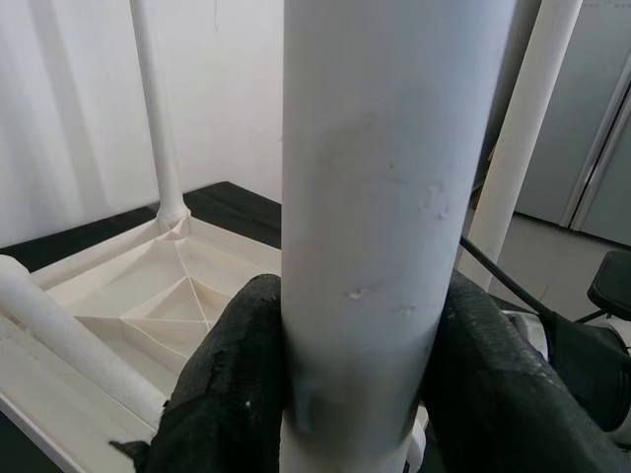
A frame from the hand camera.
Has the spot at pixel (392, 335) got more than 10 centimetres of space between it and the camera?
no
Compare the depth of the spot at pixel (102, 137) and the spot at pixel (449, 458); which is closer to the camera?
Closer: the spot at pixel (449, 458)
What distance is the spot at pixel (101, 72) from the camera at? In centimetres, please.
57.9 centimetres or so.
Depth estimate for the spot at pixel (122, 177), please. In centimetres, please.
Looks like 66.4 centimetres.
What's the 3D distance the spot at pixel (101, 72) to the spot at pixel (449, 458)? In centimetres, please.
I get 67.7 centimetres.
